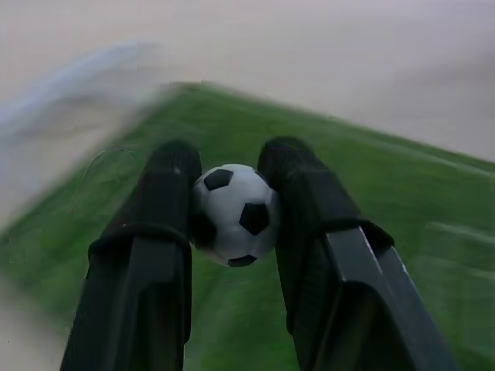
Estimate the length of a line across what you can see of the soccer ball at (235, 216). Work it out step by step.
Physical size ≈ 2.1 cm
Opposite edges: (234, 266), (238, 164)
Apparent size = √((238 − 234)² + (266 − 164)²) = 102 px
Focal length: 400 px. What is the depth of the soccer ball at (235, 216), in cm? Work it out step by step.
Distance from the camera = focal length × physical size / apparent size = 400 × 2.1 / 102 = 8.2 cm
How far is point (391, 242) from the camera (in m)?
0.07
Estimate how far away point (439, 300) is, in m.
0.16
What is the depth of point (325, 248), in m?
0.06
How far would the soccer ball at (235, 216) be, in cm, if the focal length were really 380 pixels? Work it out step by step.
Distance from the camera = focal length × physical size / apparent size = 380 × 2.1 / 102 = 7.8 cm
